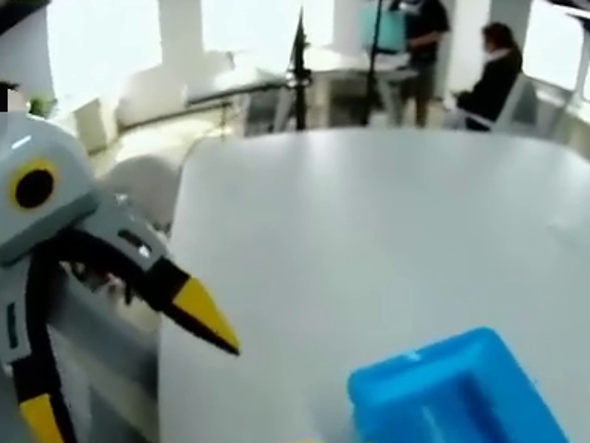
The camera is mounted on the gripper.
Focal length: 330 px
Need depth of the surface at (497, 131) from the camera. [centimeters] 137.2 centimeters.
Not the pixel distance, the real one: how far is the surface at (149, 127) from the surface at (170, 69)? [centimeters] 78.8 centimeters.
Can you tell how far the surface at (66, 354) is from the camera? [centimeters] 19.8 centimeters.
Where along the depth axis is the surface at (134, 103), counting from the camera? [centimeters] 379.0 centimeters.
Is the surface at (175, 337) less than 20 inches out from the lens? Yes.
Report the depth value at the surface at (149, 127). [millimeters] 3824 millimeters.
